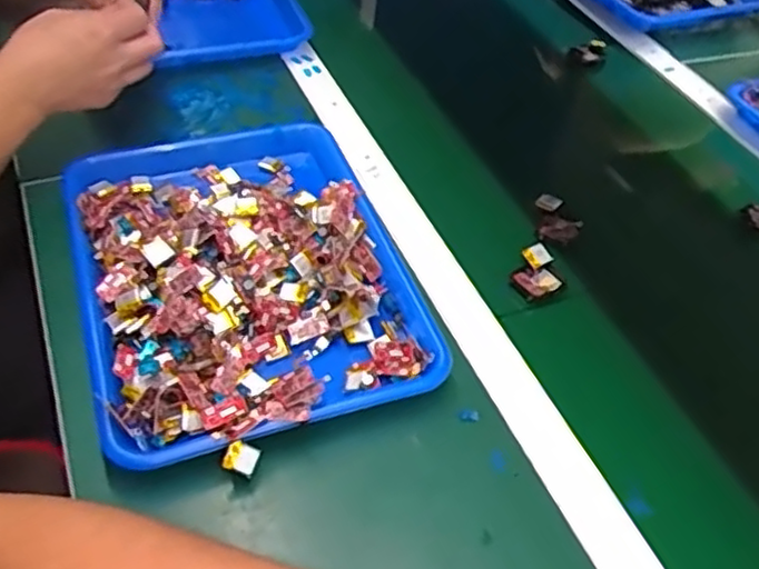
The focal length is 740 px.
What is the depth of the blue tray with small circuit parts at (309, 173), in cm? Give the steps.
Endpoints: (96, 428), (440, 331)
Real span ≈ 29.4 cm
Span in the image = √((440 − 96)² + (428 − 331)²) = 357 px
Distance from the camera = focal length × real span / span in the image = 740 × 29.4 / 357 = 60.9 cm
